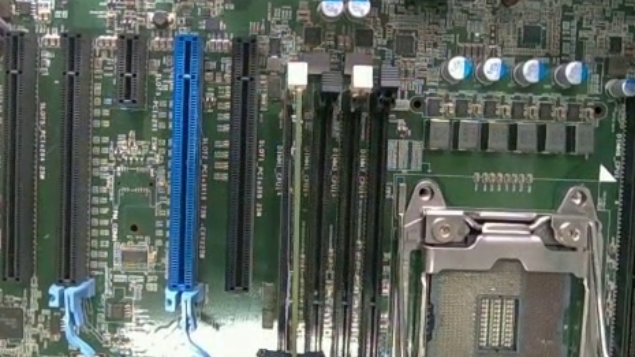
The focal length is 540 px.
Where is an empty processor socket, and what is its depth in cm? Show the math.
Location: (500, 305)
Edges: (415, 324), (604, 308)
Size in the image = sqrt((604 - 415)^2 + (324 - 308)^2) = 190 px
Physical size ≈ 6.9 cm
Distance = focal length * physical size / size in the image = 540 * 6.9 / 190 = 19.6 cm
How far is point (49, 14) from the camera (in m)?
0.198
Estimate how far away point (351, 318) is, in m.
0.199
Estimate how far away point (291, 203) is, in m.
0.196
